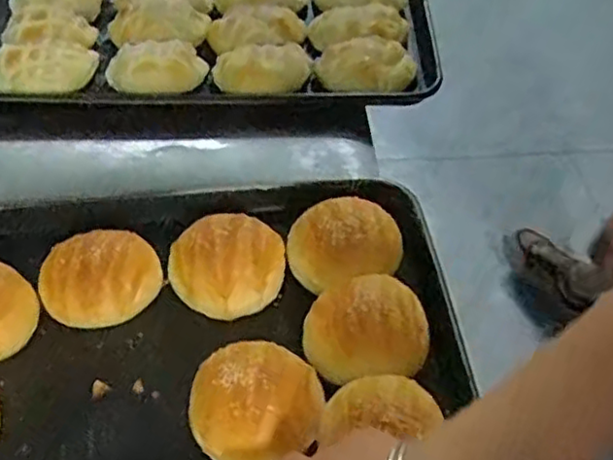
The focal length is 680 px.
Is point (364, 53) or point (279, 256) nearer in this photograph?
point (279, 256)

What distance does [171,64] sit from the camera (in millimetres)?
717

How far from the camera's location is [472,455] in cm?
36.6

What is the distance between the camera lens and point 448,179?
70.43 inches

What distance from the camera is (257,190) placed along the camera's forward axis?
62.1 centimetres

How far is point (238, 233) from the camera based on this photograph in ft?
1.846

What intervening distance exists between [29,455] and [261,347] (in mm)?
191

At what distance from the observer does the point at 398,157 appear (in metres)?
1.783

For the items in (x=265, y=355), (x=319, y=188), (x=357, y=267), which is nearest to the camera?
(x=265, y=355)

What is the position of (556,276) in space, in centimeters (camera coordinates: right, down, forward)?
(53.0, 9.9, 148.1)

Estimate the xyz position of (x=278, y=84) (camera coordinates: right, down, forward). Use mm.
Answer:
(-31, -159, 743)

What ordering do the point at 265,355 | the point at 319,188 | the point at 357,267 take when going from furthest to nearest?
the point at 319,188, the point at 357,267, the point at 265,355

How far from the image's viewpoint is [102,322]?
0.543m

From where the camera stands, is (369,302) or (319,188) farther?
(319,188)

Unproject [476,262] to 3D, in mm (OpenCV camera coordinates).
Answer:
(409, 77, 1670)

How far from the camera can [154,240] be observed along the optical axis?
62.1 centimetres

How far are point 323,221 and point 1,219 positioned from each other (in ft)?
0.952

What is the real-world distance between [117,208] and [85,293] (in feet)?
0.349

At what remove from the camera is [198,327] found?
0.573m

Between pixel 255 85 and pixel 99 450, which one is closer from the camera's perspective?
pixel 99 450

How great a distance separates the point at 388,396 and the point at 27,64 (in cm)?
51.8

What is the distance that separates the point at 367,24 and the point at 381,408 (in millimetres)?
474

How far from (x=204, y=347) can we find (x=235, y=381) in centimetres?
9.5
